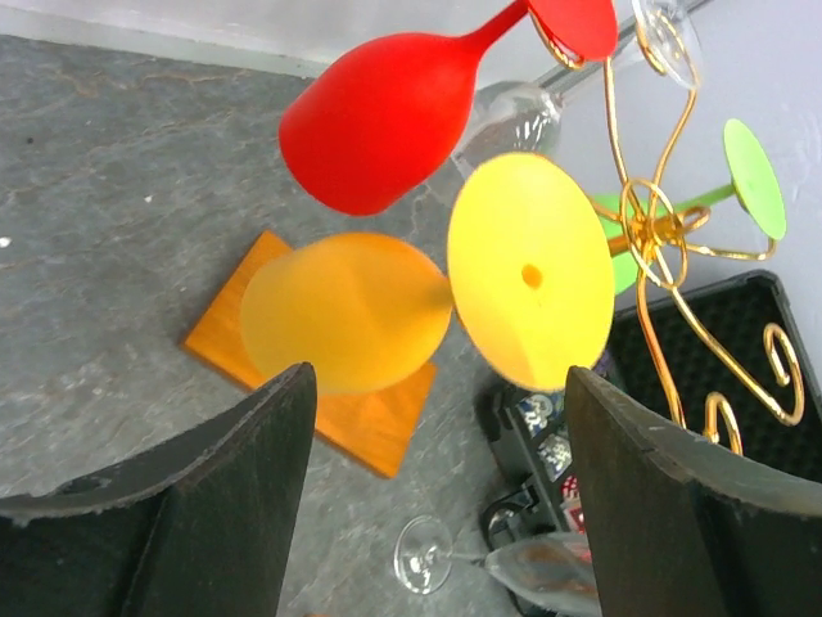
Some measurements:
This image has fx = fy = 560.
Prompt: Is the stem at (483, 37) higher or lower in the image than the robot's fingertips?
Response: In the image, the stem at (483, 37) appears higher than the robot's fingertips.

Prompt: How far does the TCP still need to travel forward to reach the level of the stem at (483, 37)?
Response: Roughly 176 millimetres ahead of the tips.

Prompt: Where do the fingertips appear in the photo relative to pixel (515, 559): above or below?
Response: In the photo, the fingertips are above pixel (515, 559).

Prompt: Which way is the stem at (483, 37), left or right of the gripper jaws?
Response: Right for the stem at (483, 37).

